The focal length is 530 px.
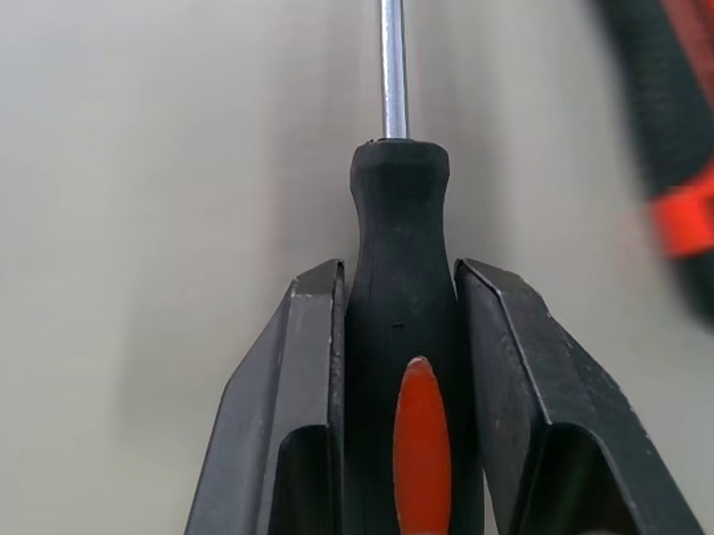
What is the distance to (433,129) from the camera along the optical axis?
0.112 metres

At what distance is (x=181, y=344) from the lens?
0.321 feet

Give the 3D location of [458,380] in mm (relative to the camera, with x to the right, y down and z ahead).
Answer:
(16, 18, 84)

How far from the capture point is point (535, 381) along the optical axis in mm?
64

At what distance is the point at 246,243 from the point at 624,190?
8.0cm

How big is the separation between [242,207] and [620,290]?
78 millimetres

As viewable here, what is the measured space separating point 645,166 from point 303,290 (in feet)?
0.263

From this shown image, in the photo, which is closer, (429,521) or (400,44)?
(429,521)

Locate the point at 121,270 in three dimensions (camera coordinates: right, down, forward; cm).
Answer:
(-4.5, 0.0, 10.1)

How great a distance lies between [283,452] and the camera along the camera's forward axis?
60mm

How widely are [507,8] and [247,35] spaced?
0.061 meters

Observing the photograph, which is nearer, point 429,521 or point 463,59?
point 429,521

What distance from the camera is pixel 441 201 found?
9.5 centimetres

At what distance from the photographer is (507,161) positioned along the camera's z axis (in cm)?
11.2

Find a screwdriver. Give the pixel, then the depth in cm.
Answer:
[401,331], 8.3 cm

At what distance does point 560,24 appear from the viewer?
0.396 ft

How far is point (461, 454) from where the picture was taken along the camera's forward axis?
3.19 inches

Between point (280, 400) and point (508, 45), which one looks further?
point (508, 45)
